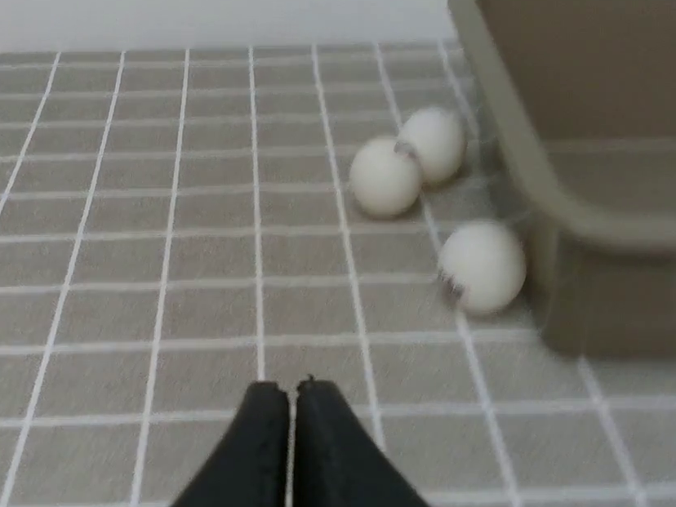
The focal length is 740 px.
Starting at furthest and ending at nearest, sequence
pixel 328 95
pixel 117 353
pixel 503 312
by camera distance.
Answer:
pixel 328 95, pixel 503 312, pixel 117 353

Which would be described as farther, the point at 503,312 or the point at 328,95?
the point at 328,95

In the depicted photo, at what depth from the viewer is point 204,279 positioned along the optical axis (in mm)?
365

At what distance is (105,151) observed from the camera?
1.460 feet

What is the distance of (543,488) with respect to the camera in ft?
0.973

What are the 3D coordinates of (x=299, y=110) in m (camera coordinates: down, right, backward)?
(-0.097, -0.026, -0.501)

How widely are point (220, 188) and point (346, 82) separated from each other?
0.159 meters

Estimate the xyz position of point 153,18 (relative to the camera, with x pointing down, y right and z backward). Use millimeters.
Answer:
(-175, -138, -540)

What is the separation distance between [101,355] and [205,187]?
13.6 centimetres

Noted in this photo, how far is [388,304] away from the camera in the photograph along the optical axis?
0.364 meters

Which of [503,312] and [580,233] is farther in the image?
[503,312]

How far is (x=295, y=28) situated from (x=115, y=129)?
175mm

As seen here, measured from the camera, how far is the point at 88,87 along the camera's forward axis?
50.4cm

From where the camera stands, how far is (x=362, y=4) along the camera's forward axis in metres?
0.559

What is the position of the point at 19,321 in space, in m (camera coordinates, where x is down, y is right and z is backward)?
(0.031, -0.147, -0.331)

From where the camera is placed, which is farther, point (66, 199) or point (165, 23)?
point (165, 23)

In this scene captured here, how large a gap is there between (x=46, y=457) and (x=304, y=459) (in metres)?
0.218

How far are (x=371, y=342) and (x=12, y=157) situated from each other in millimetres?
250

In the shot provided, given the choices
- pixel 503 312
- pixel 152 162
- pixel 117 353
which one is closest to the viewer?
pixel 117 353

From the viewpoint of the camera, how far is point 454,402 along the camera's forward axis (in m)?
0.323

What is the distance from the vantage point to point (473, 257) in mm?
355

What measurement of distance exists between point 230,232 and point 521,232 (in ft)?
0.504

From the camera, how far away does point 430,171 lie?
427 millimetres
